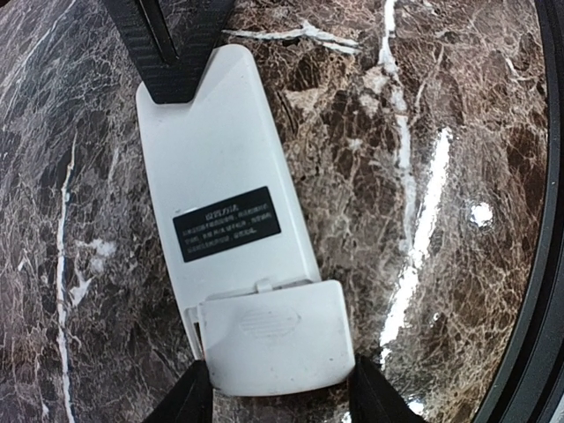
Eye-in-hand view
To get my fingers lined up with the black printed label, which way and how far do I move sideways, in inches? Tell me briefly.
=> Looks like 0.7 inches left.
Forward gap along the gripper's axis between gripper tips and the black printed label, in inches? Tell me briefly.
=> Roughly 1.2 inches.
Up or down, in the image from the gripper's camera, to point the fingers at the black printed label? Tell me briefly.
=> Looks like up.
